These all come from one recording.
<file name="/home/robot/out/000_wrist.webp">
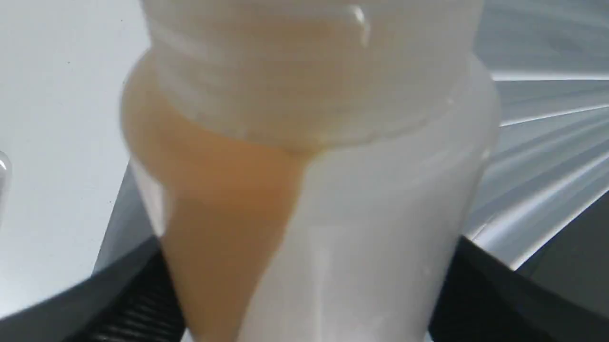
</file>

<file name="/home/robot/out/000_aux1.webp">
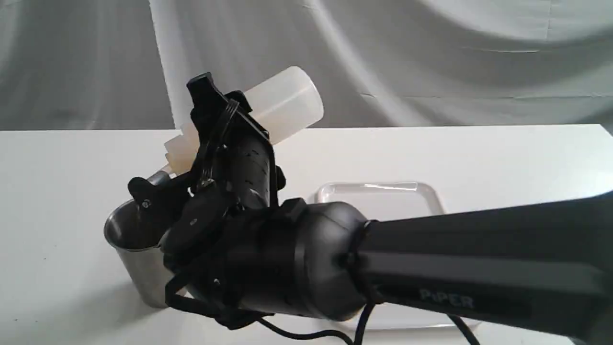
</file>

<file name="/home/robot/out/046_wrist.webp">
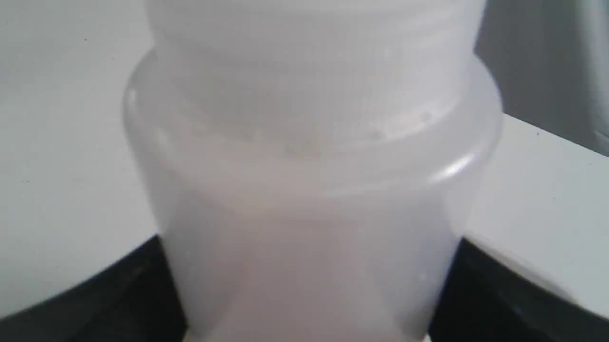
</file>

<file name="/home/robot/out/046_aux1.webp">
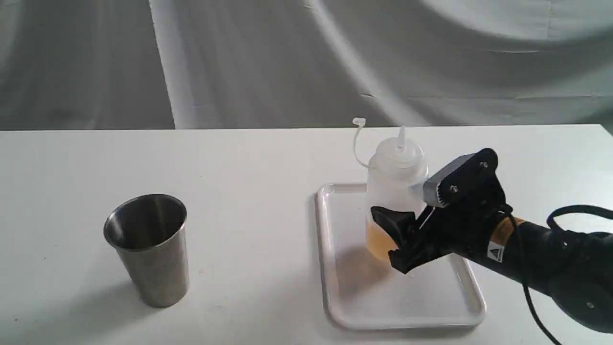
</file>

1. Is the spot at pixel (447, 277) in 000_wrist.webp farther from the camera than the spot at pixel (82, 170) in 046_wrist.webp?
No.
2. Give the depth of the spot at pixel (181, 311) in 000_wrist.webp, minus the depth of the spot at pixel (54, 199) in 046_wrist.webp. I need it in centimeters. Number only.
-15.1
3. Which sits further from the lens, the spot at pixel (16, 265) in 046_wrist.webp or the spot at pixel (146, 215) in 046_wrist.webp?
spot at pixel (146, 215) in 046_wrist.webp
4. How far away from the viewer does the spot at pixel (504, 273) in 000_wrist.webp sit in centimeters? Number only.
8.7
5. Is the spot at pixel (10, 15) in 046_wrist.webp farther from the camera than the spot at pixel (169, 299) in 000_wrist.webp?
Yes.
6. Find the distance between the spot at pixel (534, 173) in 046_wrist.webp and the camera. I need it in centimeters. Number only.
35.0
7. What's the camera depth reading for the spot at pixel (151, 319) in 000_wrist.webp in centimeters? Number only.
8.8
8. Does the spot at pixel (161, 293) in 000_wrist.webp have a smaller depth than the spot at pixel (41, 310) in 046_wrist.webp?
No.
